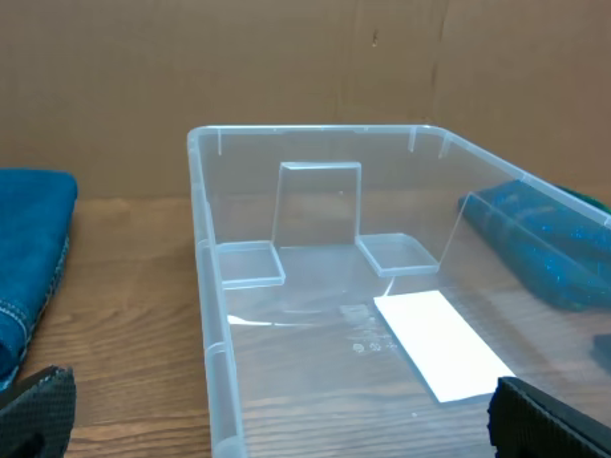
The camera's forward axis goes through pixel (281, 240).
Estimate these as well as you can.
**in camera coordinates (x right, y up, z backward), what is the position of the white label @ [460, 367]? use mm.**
(142, -100, -340)

